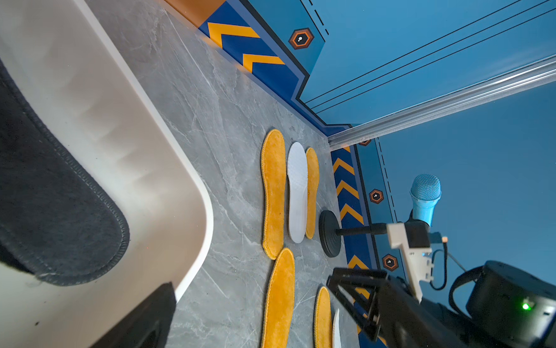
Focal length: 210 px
Would you say the dark grey insole @ [48, 201] or the ribbed box wall @ [113, 134] is farther from the camera? Reply in plain English.
Given the dark grey insole @ [48, 201] and the ribbed box wall @ [113, 134], the farther one from the lens is the ribbed box wall.
Would you say the spot at pixel [384, 309] or the spot at pixel [304, 255] is farther from the camera? Reply in plain English.
Given the spot at pixel [384, 309] and the spot at pixel [304, 255], the farther one from the lens is the spot at pixel [304, 255].
Would you say the spot at pixel [406, 290] or the spot at pixel [67, 14] is farther from the camera? Reply in plain English.
Given the spot at pixel [406, 290] and the spot at pixel [67, 14], the farther one from the lens is the spot at pixel [406, 290].
Would you say the spot at pixel [362, 35] or the spot at pixel [434, 309] is farther from the camera? Reply in plain English.
Given the spot at pixel [362, 35] and the spot at pixel [434, 309], the farther one from the lens is the spot at pixel [362, 35].
What's the camera depth reading for the spot at pixel [376, 15]? Reply in plain English.
The spot at pixel [376, 15] appears at a camera distance of 37.0 cm.
